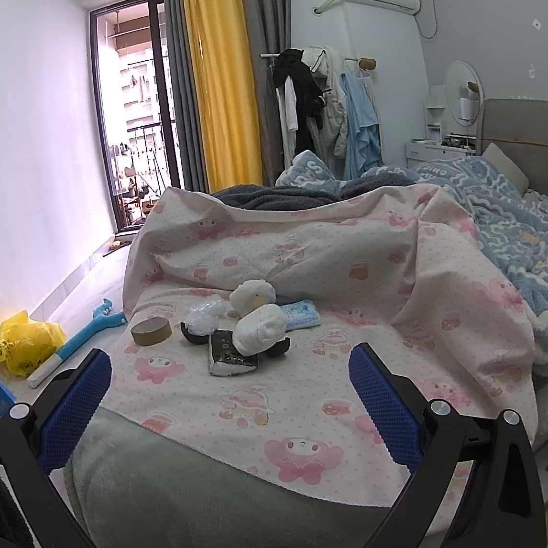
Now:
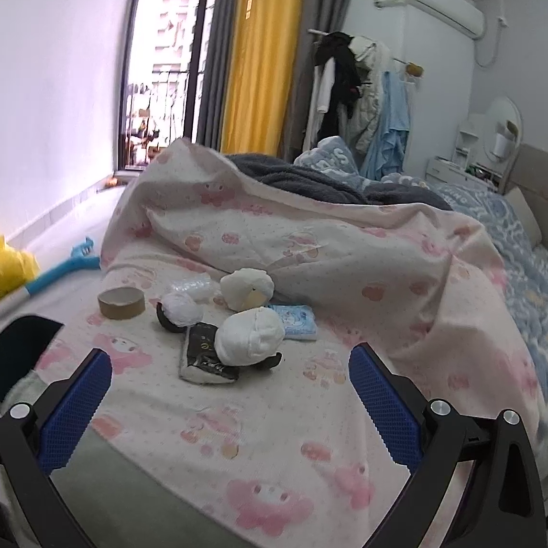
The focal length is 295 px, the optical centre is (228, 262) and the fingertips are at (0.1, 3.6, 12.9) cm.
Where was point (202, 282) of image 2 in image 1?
[214, 301]
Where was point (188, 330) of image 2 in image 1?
[209, 337]
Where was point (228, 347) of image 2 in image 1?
[242, 340]
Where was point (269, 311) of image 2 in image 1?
[270, 305]
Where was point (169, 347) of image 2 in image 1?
[197, 356]
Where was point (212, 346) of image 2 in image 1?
[231, 345]
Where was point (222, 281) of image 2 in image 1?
[231, 297]
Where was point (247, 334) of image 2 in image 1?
[255, 326]
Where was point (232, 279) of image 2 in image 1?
[238, 292]
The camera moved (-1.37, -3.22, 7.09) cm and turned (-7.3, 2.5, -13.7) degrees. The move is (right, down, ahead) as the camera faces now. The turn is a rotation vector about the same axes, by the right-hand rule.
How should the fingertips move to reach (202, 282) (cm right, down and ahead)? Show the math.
Match in image 1: (214, 301)
Lens distortion: small
Without the rotation = (214, 301) rotated by (7.3, -2.5, 13.7) degrees = (197, 258)
Parallax in y = 258 − 282 = -24 px
Pixels from centre = 258 − 262 = -4 px
Depth = (focal length × move down − pixels from centre × move ahead) ÷ parallax = (295 × (-3.22) − (-4) × 7.09) ÷ (-24) = (-949.9 − (-28.36)) ÷ (-24) = -921.54 ÷ (-24) = 38.4 cm
Right of the camera = (x − centre x) × depth ÷ focal length = (202 − 228) × 38.4 ÷ 295 = -3.4 cm
Down from the camera = (y − centre y) × depth ÷ focal length = (282 − 262) × 38.4 ÷ 295 = 2.6 cm
Offset = (right, down, depth) − fingertips = (-3.4, 2.6, 38.4) − (0.1, 3.6, 12.9) = (-3.5, -1.0, 25.5) cm
If I closed now, would that point be between the fingertips? no
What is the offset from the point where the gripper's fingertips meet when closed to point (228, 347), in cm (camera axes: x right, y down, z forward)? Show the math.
Match in image 1: (242, 340)
Lens distortion: small
Without the rotation = (242, 340) rotated by (7.3, -2.5, 13.7) degrees = (215, 301)
Parallax in y = 301 − 347 = -46 px
Pixels from centre = 301 − 262 = 39 px
Depth = (focal length × move down − pixels from centre × move ahead) ÷ parallax = (295 × (-3.22) − 39 × 7.09) ÷ (-46) = (-949.9 − 276.51) ÷ (-46) = -1226.41 ÷ (-46) = 26.7 cm
Right of the camera ≈ -0.1 cm
Down from the camera ≈ 7.9 cm
Offset = (right, down, depth) − fingertips = (-0.1, 7.9, 26.7) − (0.1, 3.6, 12.9) = (-0.2, 4.3, 13.8) cm
If I closed now, would that point be between the fingertips? no
